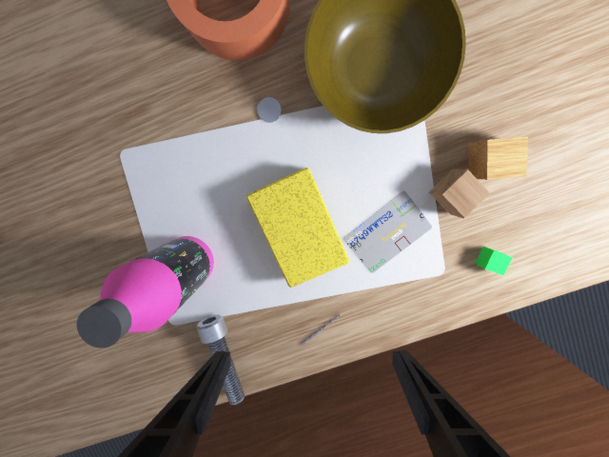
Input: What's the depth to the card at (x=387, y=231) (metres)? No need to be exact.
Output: The camera is 0.36 m from the card at (x=387, y=231).
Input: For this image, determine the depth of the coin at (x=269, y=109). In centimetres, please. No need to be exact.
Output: The coin at (x=269, y=109) sits about 34 cm away.
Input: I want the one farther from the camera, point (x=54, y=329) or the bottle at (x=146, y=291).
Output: It's point (x=54, y=329).
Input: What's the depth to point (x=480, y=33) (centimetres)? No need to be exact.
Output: I'd say 33 cm.
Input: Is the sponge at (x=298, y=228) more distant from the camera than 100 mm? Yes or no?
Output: yes
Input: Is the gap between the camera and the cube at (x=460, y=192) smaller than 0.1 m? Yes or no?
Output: no
